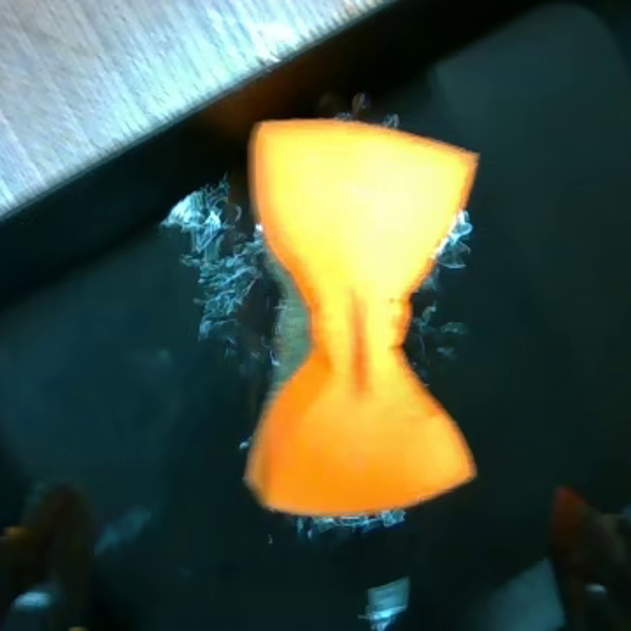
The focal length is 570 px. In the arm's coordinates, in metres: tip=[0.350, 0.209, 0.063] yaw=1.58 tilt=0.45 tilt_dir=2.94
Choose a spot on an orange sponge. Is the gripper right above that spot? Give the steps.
Orange sponge: at (360, 453)
Going straight down, the gripper lands at: (300, 460)
Offset right in the picture: about 0.014 m
Offset up in the picture: about 0.002 m
Picture right, in the arm's axes = (cos(yaw), sin(yaw)) = (cos(1.58), sin(1.58)) = (-0.009, 1.000)
Picture up, in the arm's axes = (-sin(yaw), cos(yaw)) = (-1.000, -0.009)
Move = offset right * picture right + offset up * picture up = 0.014 * (-0.009, 1.000) + 0.002 * (-1.000, -0.009) = (-0.002, 0.014) m
Goal = tip + move = (0.350, 0.209) + (-0.002, 0.014) = (0.348, 0.223) m
Length of the move = sqrt((-0.002)^2 + 0.014^2) = 0.014 m
Lined up (within 0.02 m)? 0.014 < 0.02, so yes
